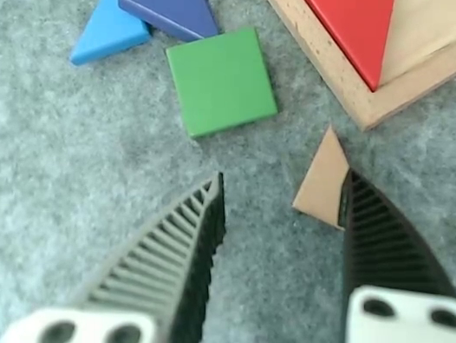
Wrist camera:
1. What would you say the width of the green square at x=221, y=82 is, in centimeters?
about 3.1 centimeters
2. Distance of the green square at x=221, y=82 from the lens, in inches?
about 5.2 inches
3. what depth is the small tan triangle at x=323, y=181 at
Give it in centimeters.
about 13.0 centimeters
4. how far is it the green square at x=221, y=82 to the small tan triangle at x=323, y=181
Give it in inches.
about 1.9 inches
